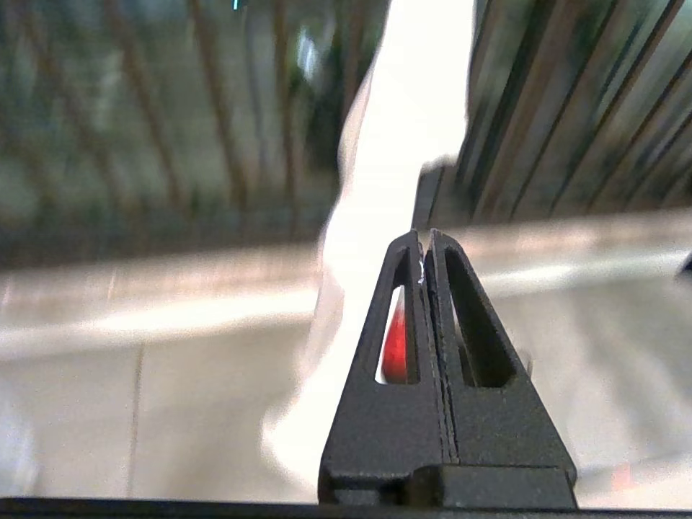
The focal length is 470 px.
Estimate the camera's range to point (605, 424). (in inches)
Approximately 52.0 in
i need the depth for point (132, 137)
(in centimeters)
Approximately 100.4 cm
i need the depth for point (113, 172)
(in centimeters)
Approximately 106.9 cm
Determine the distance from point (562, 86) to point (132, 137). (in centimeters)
Approximately 94.5 cm
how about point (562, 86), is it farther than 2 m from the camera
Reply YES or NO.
NO
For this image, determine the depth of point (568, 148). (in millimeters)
Approximately 1172 mm
